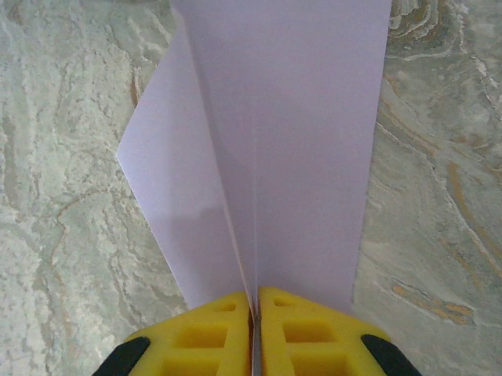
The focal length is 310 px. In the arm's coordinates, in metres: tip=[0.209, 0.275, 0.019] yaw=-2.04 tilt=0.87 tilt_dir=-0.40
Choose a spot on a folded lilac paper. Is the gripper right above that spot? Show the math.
Folded lilac paper: pixel (298, 141)
Going straight down, the gripper lands at: (256, 305)
Error right in the image ~ 0.018 m
Error up in the image ~ 0.058 m
Image right, in the arm's axes = (cos(yaw), sin(yaw)) = (cos(-2.04), sin(-2.04)) = (-0.452, -0.892)
Image up, in the arm's axes = (-sin(yaw), cos(yaw)) = (0.892, -0.452)
Move = error right * image right + error up * image up = 0.018 * (-0.452, -0.892) + 0.058 * (0.892, -0.452) = (0.044, -0.042) m
Goal = tip + move = (0.209, 0.275) + (0.044, -0.042) = (0.253, 0.233) m
Distance to move = sqrt(0.044**2 + (-0.042)**2) = 0.061 m
Lined up (within 0.02 m)? 0.061 >= 0.02, so no
